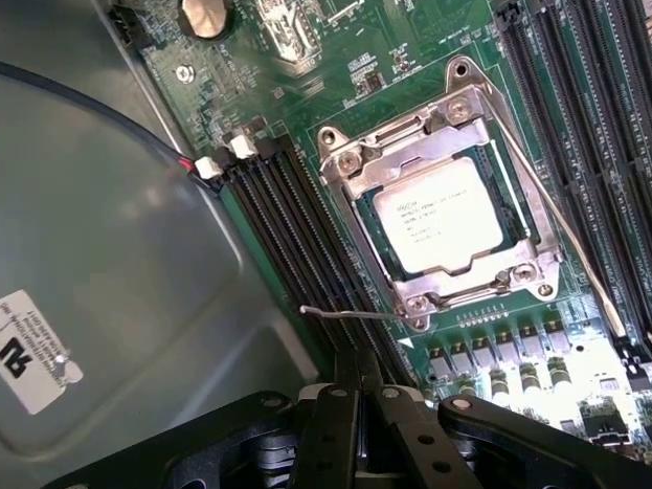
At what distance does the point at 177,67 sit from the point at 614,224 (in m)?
0.189

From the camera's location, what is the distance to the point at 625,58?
0.434 ft

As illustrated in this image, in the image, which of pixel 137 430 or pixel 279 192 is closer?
pixel 137 430

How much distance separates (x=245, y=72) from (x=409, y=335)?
0.141 meters

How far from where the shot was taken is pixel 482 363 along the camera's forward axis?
0.611 ft

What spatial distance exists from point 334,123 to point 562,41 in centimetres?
8.4

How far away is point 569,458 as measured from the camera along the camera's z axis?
0.079 meters

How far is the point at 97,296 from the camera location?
132mm

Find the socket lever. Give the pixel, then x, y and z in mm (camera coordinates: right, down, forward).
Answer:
(345, 313), at (10, 34, 202)

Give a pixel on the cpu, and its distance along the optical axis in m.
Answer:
(440,214), 0.164 m

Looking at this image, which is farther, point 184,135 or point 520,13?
point 184,135

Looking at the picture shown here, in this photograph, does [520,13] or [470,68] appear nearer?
[520,13]

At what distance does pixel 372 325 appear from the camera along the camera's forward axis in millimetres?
198

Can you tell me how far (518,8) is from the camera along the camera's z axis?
12.7 cm

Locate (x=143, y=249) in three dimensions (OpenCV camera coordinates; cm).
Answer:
(-6.9, 0.2, 15.5)

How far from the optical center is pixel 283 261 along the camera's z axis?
0.200 metres

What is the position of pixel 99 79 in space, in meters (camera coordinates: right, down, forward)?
(-0.091, -0.066, 0.164)

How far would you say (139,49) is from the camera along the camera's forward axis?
0.600 ft

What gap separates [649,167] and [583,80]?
3.9cm
